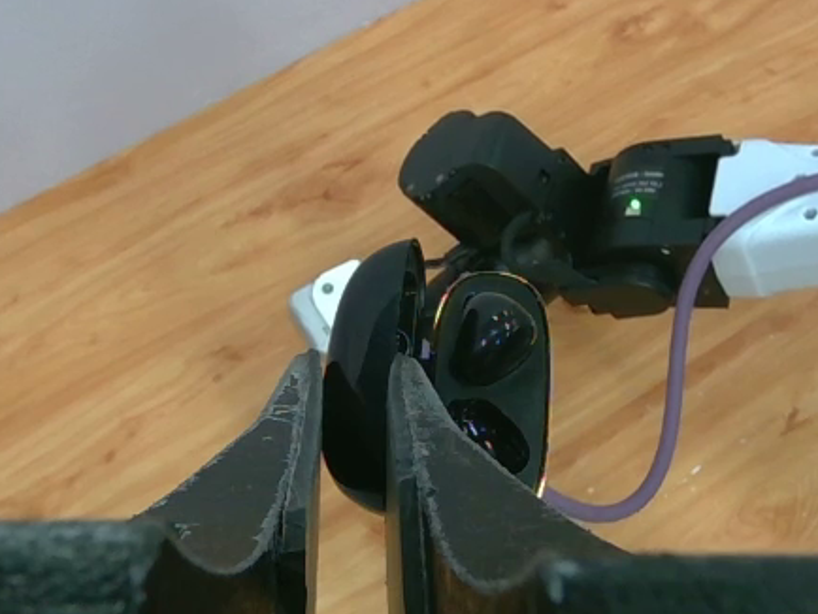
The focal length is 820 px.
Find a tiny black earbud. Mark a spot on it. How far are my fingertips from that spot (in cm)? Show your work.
Where the fingertips would meet: at (357, 372), depth ≈ 14.9 cm
Tiny black earbud: at (498, 336), depth ≈ 15.3 cm
Forward = object depth - fingertip depth = 15.3 - 14.9 = 0.4 cm
Right of the fingertips ≈ 2.6 cm
Down from the fingertips ≈ -0.6 cm
Total distance = √(forward² + right² + down²) = √(0.4² + 2.6² + (-0.6)²) = 2.7 cm
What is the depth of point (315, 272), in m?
0.652
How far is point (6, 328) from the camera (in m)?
0.665
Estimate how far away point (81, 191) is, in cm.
72.6
